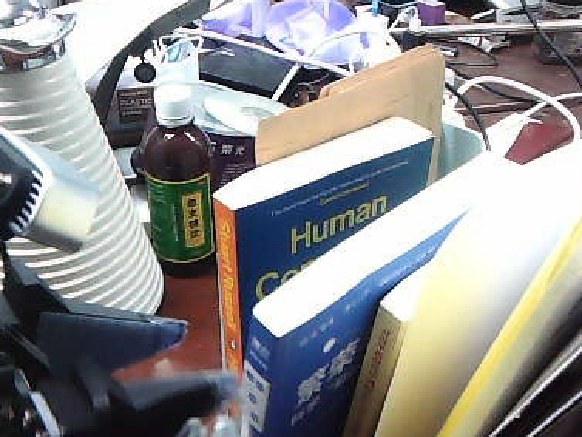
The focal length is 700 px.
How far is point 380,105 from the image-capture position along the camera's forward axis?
415 mm

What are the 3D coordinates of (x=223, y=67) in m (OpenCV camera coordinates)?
(-0.091, -0.203, 0.925)

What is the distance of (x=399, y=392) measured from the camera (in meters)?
0.265

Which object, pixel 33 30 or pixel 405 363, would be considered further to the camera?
pixel 33 30

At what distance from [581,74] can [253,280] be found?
2.576 ft

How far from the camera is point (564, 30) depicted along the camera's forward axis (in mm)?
1008

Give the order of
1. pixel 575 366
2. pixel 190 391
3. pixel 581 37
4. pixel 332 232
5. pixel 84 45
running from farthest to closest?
pixel 581 37 → pixel 84 45 → pixel 332 232 → pixel 190 391 → pixel 575 366

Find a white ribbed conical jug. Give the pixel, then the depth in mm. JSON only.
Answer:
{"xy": [93, 272], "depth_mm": 538}

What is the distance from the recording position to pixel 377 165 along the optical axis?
1.268 ft

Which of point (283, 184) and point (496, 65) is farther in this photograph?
point (496, 65)

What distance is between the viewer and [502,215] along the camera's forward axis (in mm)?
241

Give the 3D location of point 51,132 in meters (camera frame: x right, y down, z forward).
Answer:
(-0.168, -0.060, 0.484)

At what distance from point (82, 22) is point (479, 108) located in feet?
1.690

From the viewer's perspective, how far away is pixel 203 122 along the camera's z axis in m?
0.638

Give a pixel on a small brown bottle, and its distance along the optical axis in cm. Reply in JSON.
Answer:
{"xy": [175, 182], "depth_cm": 58.4}

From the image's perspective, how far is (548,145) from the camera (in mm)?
835

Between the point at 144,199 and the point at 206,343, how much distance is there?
18.1 cm

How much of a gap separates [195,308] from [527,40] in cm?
76.1

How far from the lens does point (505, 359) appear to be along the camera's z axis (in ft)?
0.681
